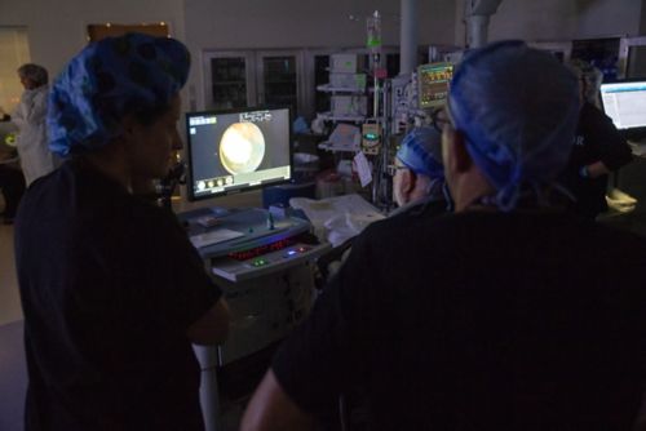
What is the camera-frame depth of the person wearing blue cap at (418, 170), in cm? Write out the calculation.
Edge pixels: (420, 126), (420, 212)
True size parallel to the image plane ≈ 26.8 cm
Size in the image = 212 - 126 = 86 px
Focal length ≈ 610 px
Distance from the camera = focal length * true size / size in the image = 610 * 26.8 / 86 = 190.1 cm
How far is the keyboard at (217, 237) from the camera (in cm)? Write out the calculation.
Edge pixels: (193, 244), (241, 231)
True size parallel to the image plane ≈ 18.4 cm
Size in the image = sqrt((241 - 193)^2 + (244 - 231)^2) = 50 px
Distance from the camera = focal length * true size / size in the image = 610 * 18.4 / 50 = 224.5 cm
